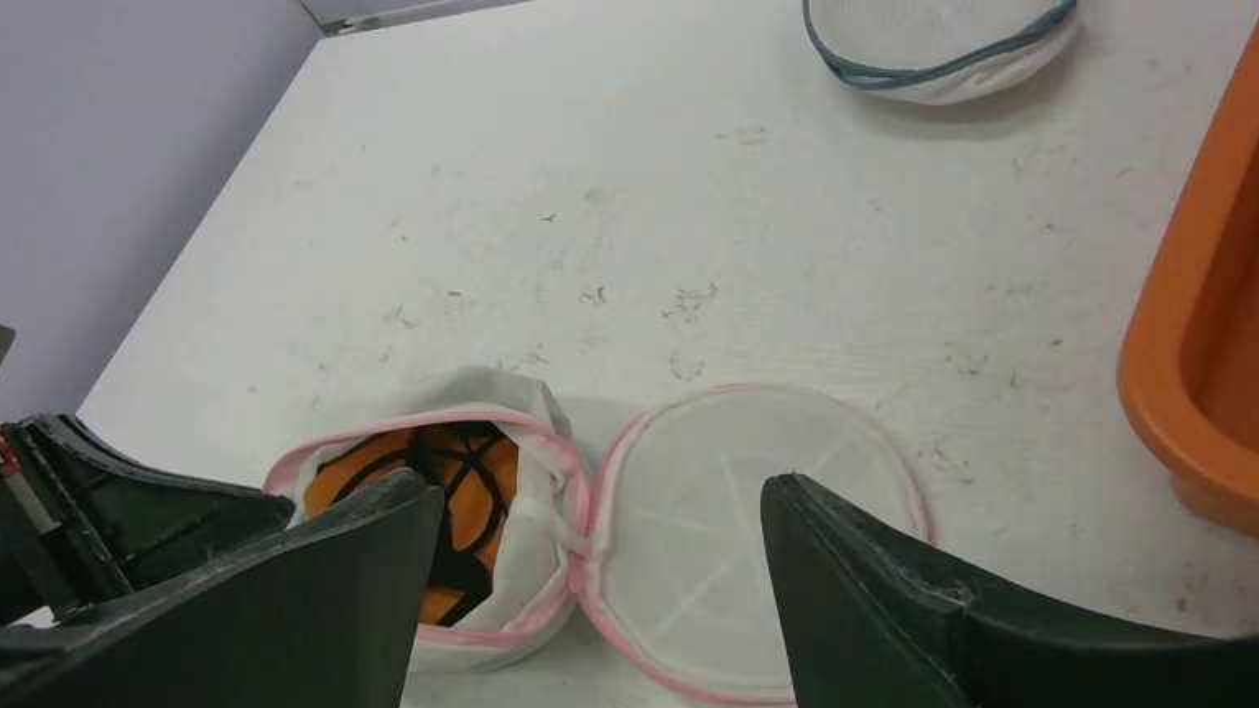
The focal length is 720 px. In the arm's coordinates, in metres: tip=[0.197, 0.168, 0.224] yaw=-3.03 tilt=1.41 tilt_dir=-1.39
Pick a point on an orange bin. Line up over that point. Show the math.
Orange bin: at (1189, 407)
Going straight down, the gripper lands at: (791, 660)
Gap right in the picture ~ 0.152 m
Gap up in the picture ~ 0.050 m
Picture right, in the arm's axes = (cos(yaw), sin(yaw)) = (cos(-3.03), sin(-3.03)) = (-0.994, -0.111)
Picture up, in the arm's axes = (-sin(yaw), cos(yaw)) = (0.111, -0.994)
Move = gap right * picture right + gap up * picture up = 0.152 * (-0.994, -0.111) + 0.050 * (0.111, -0.994) = (-0.146, -0.067) m
Goal = tip + move = (0.197, 0.168) + (-0.146, -0.067) = (0.051, 0.101) m
Length of the move = sqrt((-0.146)**2 + (-0.067)**2) = 0.161 m
Lined up before the move (within 0.02 m)? 0.161 >= 0.02, so no
